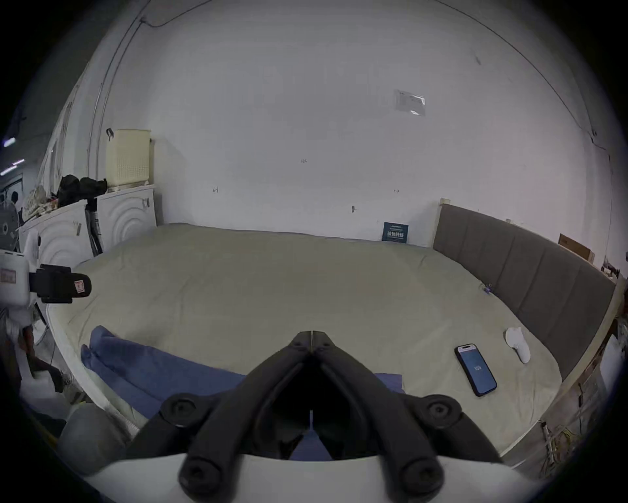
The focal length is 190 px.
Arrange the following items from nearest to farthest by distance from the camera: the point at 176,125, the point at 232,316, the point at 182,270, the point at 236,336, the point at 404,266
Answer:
the point at 236,336 → the point at 232,316 → the point at 182,270 → the point at 404,266 → the point at 176,125

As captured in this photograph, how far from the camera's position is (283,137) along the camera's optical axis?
1.04 meters

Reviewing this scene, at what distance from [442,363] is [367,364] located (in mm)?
185

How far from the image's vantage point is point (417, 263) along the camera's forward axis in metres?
0.81

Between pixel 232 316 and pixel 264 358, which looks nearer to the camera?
pixel 264 358

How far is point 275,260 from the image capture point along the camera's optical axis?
0.77 m

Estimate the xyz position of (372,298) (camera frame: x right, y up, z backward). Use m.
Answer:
(0.180, -0.146, -0.549)

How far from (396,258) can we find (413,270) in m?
0.14

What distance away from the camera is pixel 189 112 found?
0.98 metres

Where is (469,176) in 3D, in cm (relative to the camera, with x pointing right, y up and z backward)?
(113.9, 55.2, -97.8)

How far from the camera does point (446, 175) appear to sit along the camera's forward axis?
1009mm

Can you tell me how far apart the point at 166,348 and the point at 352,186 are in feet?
3.90

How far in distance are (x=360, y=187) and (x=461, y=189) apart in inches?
30.52

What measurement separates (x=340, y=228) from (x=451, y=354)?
997 mm

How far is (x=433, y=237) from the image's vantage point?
1153 mm

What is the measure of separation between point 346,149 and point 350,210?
1.297 ft

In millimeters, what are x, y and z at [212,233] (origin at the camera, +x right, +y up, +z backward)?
(-643, 117, -1060)

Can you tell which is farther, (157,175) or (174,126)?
(157,175)

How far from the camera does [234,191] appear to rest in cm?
119.1

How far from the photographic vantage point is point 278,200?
3.907 feet

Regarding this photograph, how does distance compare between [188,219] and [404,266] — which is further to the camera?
[188,219]

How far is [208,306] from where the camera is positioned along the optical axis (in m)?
0.45

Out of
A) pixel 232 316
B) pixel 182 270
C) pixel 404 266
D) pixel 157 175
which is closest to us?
pixel 232 316
